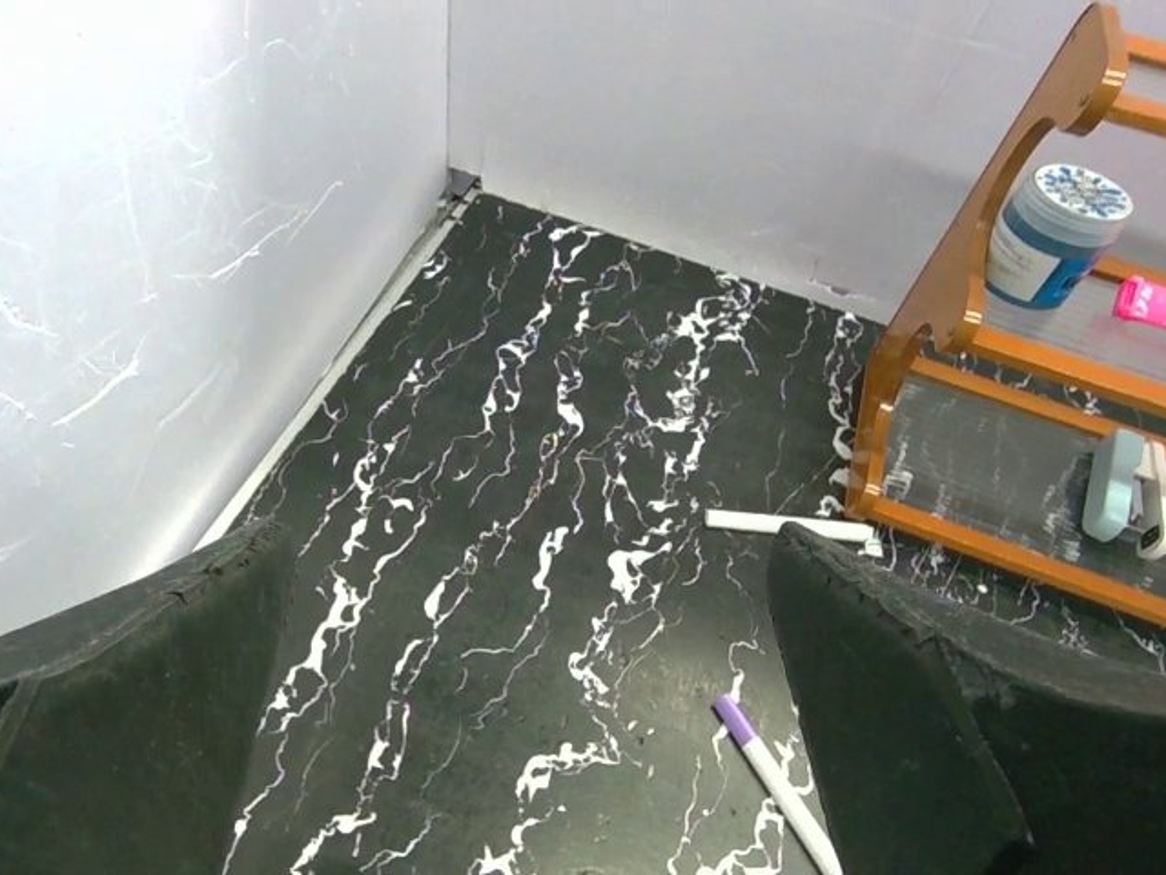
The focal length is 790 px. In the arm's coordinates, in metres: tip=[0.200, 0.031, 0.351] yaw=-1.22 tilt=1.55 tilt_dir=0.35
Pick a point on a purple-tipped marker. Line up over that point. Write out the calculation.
Purple-tipped marker: pixel (789, 801)
Going straight down, the gripper lands: below the picture
Error right in the picture ≈ 0.186 m
Error up in the picture ≈ 0.042 m
Picture right, in the arm's axes = (cos(yaw), sin(yaw)) = (cos(-1.22), sin(-1.22)) = (0.344, -0.939)
Picture up, in the arm's axes = (-sin(yaw), cos(yaw)) = (0.939, 0.344)
Move = error right × picture right + error up × picture up = 0.186 × (0.344, -0.939) + 0.042 × (0.939, 0.344) = (0.103, -0.160) m
Target = tip + move = (0.200, 0.031) + (0.103, -0.160) = (0.303, -0.129) m
Length of the move = √(0.103² + (-0.160)²) = 0.190 m
Lined up before moving (within 0.02 m)? 0.190 ≥ 0.02, so no
